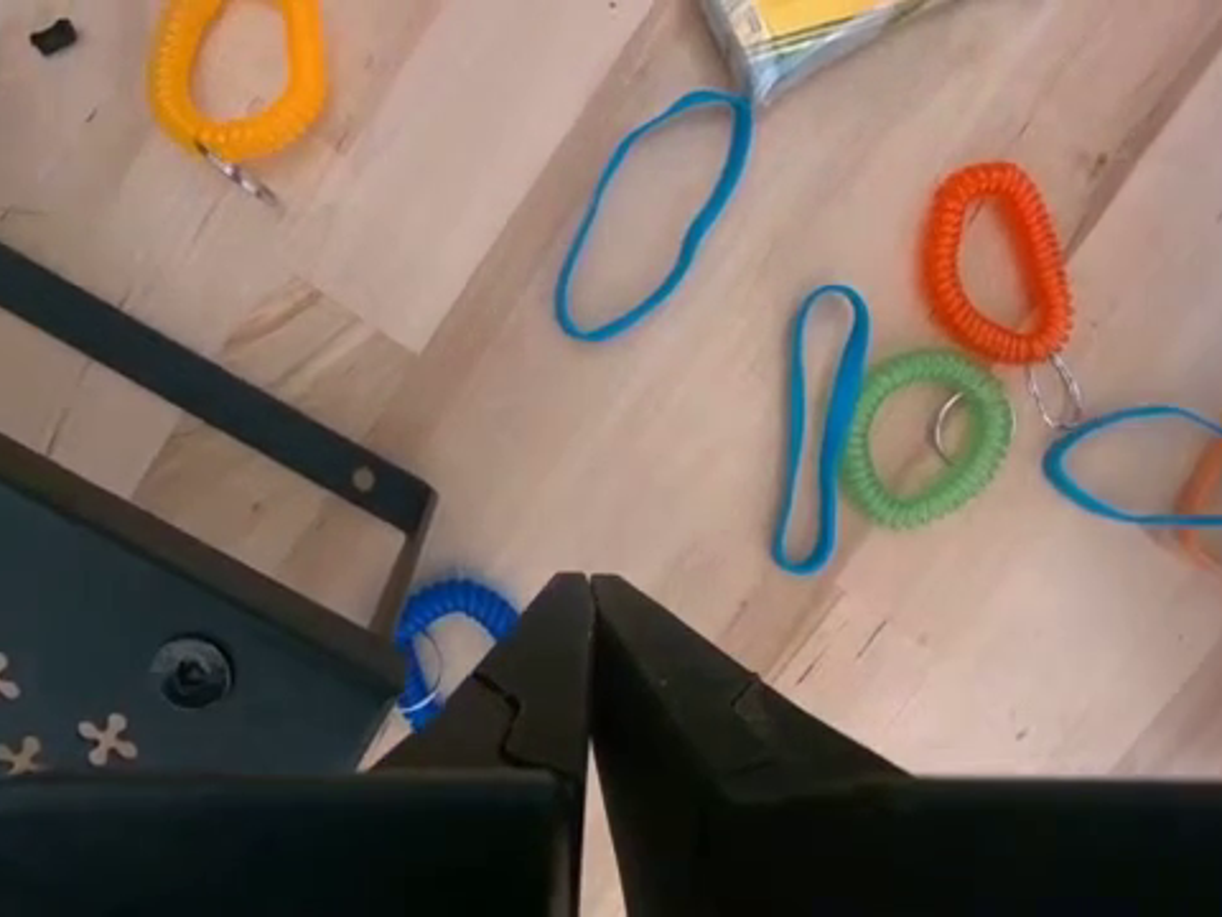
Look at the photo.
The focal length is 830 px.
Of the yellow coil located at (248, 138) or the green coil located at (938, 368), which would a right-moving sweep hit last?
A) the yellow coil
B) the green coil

B)

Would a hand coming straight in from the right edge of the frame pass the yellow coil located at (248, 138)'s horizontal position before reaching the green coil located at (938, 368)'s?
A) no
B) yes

A)

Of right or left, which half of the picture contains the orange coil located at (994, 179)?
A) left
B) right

B)

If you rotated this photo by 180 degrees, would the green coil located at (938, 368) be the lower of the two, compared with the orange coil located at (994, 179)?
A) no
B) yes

A)

